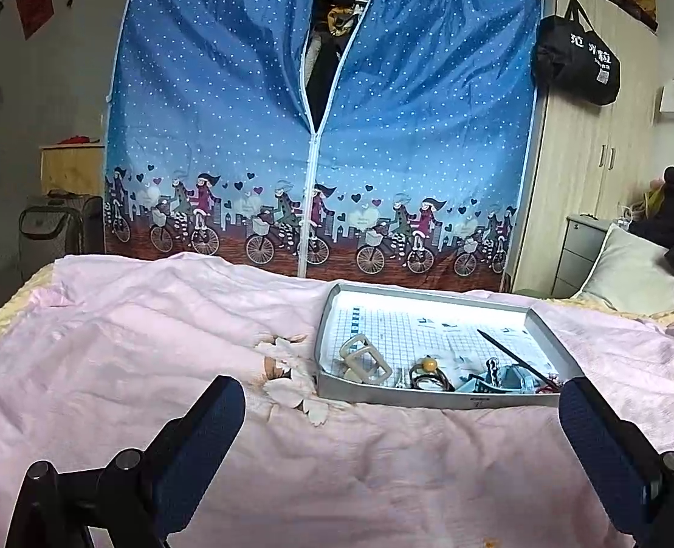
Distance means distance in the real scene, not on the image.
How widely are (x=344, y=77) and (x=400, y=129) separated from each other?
0.818 ft

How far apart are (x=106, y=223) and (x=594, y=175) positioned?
1.926 meters

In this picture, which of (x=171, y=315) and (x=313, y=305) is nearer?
(x=171, y=315)

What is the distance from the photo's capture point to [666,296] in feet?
2.332

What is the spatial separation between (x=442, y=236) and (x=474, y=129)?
1.269 ft

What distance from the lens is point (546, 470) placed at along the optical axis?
0.903ft

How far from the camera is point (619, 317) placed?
0.596 metres

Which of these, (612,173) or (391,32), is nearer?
(391,32)

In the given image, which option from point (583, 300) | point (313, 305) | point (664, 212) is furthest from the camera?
point (664, 212)

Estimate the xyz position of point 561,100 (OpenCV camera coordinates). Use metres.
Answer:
(0.849, -0.692, 1.148)

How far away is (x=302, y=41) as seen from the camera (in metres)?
1.034

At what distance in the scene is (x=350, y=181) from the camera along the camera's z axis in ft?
3.742

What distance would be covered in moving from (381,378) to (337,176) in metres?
0.837

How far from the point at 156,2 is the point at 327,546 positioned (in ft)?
4.851

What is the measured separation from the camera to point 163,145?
3.535ft

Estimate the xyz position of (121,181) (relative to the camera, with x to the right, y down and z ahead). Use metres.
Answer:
(-0.756, -0.309, 1.110)

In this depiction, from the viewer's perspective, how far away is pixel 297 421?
341 millimetres

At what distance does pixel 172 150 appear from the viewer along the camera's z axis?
1085 millimetres

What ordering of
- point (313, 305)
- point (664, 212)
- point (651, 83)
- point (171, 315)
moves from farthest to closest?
1. point (651, 83)
2. point (664, 212)
3. point (313, 305)
4. point (171, 315)

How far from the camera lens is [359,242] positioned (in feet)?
3.959

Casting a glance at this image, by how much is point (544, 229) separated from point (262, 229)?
1074 mm

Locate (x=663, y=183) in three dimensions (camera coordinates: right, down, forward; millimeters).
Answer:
(1290, -372, 1035)

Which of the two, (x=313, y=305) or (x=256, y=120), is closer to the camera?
(x=313, y=305)
